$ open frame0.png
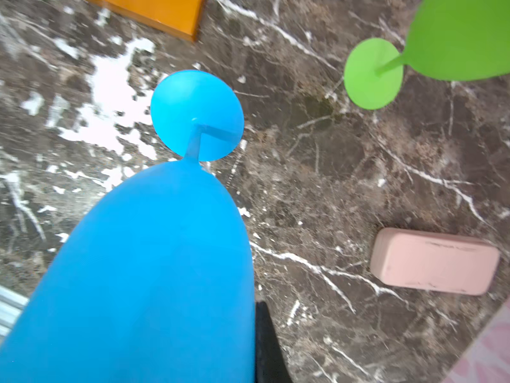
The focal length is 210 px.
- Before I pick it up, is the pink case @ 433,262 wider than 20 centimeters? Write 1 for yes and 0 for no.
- 0
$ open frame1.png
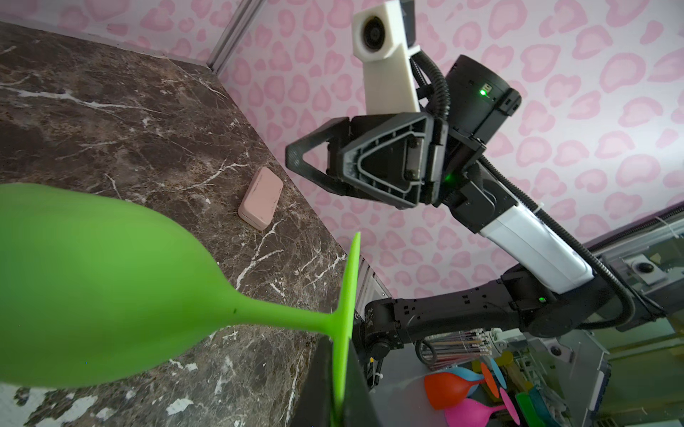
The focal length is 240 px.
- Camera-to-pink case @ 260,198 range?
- Depth: 52.4 centimeters.
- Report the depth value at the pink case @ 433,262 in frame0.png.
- Roughly 27.7 centimeters.
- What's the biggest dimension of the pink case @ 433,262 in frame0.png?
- It comes to about 16.8 centimeters.
